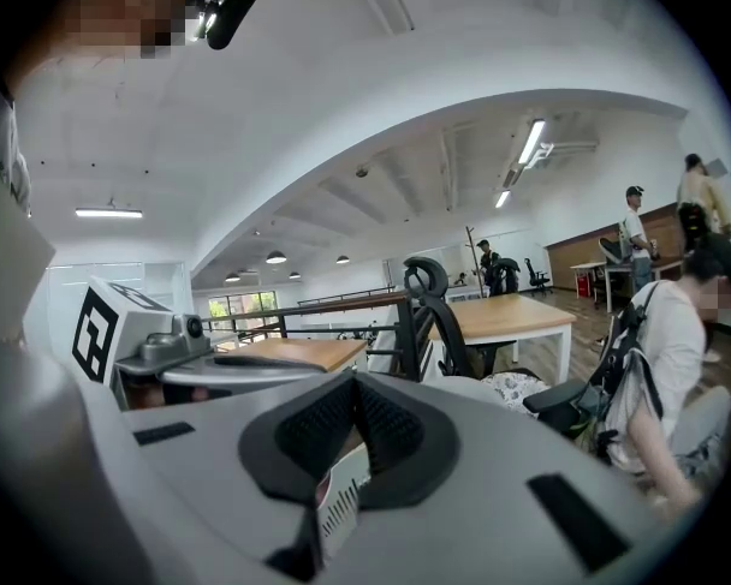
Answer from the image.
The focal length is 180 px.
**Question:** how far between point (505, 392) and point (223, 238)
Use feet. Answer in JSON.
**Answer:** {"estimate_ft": 10.5}

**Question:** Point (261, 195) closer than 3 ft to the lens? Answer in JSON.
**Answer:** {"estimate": false}

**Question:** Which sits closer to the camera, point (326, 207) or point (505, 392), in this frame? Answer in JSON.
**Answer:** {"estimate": "point (505, 392)"}

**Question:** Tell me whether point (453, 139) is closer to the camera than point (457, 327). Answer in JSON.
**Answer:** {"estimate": false}

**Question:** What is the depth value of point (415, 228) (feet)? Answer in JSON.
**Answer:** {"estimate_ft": 19.4}

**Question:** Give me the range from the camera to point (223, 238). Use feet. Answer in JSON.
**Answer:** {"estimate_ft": 6.7}

